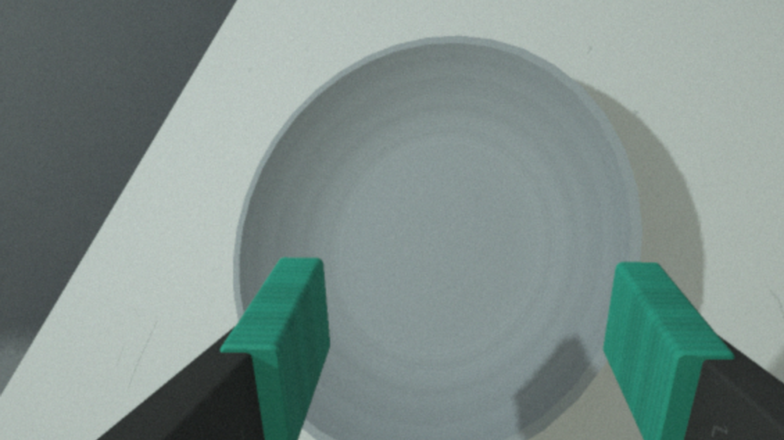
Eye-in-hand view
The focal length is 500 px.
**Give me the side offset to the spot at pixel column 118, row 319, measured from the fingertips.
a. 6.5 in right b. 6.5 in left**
b. 6.5 in left

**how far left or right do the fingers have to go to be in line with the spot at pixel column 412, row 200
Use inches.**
0.7 in left

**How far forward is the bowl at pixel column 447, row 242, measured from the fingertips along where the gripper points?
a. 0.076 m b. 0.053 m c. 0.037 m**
a. 0.076 m

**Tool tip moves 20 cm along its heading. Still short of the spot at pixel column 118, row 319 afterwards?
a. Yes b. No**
b. No

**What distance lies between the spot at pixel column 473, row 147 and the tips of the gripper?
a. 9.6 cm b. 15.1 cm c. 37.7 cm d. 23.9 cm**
a. 9.6 cm

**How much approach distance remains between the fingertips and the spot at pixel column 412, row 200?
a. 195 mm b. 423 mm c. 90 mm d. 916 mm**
c. 90 mm

